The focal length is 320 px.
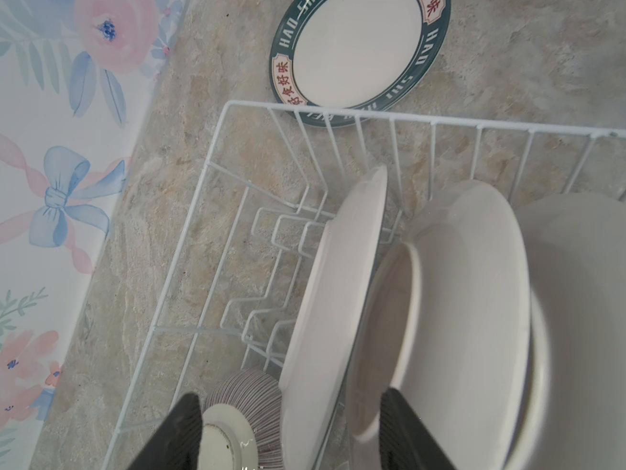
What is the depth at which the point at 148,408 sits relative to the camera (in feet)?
1.309

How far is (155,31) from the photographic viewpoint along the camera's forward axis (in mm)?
522

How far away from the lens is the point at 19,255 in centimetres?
42.4

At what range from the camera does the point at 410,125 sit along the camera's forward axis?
329 mm

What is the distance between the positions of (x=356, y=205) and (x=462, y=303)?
66 millimetres

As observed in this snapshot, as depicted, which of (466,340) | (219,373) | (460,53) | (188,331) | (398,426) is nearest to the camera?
(398,426)

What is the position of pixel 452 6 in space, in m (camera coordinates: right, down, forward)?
(0.139, -0.216, 0.334)

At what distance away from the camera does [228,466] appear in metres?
0.256

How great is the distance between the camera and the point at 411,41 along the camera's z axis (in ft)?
1.110

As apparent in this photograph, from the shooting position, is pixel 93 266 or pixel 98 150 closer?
pixel 98 150

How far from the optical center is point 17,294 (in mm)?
433

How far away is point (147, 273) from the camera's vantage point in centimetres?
44.4

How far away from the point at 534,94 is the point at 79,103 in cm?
56.7

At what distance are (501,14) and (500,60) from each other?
44 millimetres

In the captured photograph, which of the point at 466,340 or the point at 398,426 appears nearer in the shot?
the point at 398,426

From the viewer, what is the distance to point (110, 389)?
17.02 inches

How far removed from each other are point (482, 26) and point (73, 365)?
66.8 cm

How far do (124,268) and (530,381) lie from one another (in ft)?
1.631

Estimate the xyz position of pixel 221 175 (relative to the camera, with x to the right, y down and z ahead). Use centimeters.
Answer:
(-12.5, -7.5, 42.1)

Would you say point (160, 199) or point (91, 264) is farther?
point (91, 264)

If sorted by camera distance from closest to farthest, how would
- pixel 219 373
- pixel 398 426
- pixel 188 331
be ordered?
pixel 398 426 < pixel 219 373 < pixel 188 331

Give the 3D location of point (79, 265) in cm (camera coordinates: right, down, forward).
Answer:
(-38.6, 4.7, 49.8)

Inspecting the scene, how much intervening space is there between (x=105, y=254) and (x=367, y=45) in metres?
0.472
